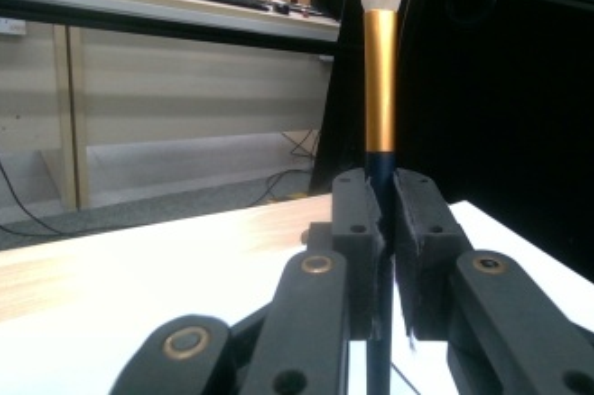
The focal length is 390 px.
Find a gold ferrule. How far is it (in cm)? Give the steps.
Pixel: (383, 110)
Opposite edges: (380, 9), (380, 150)
Span in the image = 150 − 9 = 141 px
Physical span ≈ 3.5 cm
Distance = focal length × physical span / span in the image = 390 × 3.5 / 141 = 9.7 cm
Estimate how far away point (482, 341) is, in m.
0.060
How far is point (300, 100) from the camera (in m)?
1.768
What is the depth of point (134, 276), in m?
0.327
